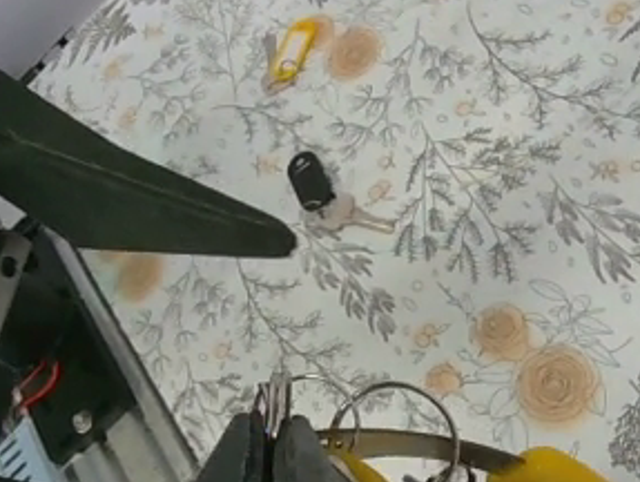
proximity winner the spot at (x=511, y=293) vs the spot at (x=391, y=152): the spot at (x=511, y=293)
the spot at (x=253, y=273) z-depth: 21.3 inches
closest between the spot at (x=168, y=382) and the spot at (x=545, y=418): the spot at (x=545, y=418)
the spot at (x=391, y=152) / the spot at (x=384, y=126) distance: 0.8 inches
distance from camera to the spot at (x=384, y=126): 21.3 inches
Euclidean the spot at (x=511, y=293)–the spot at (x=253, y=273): 6.5 inches
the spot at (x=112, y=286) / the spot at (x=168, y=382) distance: 3.7 inches
